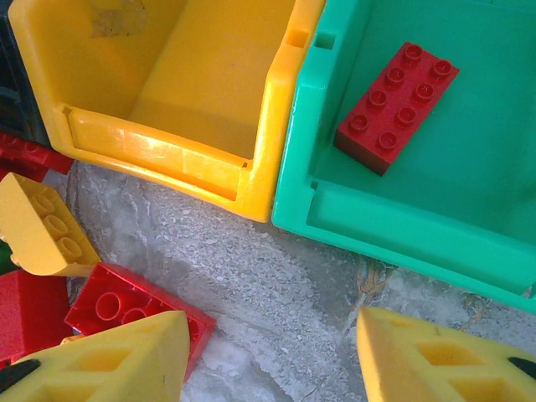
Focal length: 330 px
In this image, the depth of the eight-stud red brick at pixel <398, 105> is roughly 16.1 cm.
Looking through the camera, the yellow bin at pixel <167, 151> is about 14.9 cm away.
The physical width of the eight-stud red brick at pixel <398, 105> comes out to 3.1 cm.
